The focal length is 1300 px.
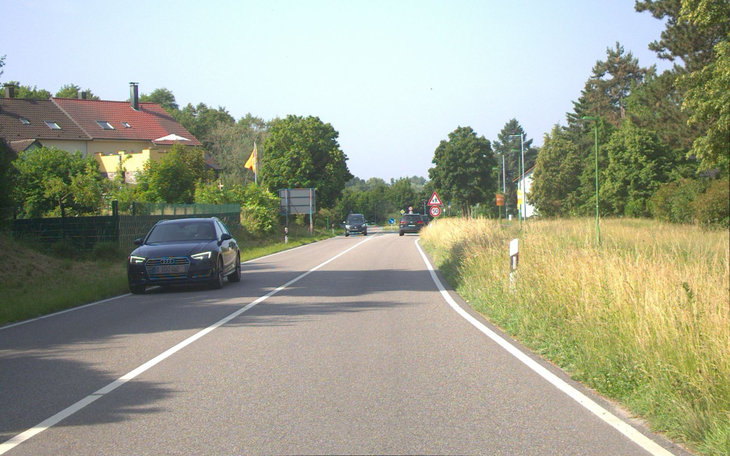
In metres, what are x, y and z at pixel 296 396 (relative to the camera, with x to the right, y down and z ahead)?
(-0.53, 1.39, 10.52)

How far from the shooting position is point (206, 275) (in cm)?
2569

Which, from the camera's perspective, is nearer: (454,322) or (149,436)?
(149,436)

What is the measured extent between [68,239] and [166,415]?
3219 cm

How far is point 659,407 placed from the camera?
9104mm

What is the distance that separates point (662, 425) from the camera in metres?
9.04

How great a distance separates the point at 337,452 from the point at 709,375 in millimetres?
2667

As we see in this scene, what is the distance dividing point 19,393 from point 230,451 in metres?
3.49

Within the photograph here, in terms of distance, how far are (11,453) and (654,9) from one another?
4897 cm

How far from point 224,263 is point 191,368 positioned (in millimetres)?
13714

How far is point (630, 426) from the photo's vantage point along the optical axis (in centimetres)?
913

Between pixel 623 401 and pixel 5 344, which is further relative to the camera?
pixel 5 344

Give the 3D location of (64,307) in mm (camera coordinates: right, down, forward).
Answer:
(-4853, 1356, 21206)

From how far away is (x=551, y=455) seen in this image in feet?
26.6

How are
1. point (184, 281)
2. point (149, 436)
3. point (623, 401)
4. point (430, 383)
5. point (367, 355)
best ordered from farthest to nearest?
point (184, 281)
point (367, 355)
point (430, 383)
point (623, 401)
point (149, 436)

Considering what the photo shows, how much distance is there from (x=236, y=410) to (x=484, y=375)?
2883 mm

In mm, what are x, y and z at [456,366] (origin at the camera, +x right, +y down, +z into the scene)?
(893, 1359, 12470)

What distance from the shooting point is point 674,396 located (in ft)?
30.5

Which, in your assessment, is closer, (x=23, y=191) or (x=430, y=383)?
(x=430, y=383)

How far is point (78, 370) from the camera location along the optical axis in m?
12.5

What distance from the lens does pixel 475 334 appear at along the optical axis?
15.5 meters

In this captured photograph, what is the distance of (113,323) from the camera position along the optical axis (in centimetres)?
1802

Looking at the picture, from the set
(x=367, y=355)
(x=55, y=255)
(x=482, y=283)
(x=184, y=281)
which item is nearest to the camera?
(x=367, y=355)
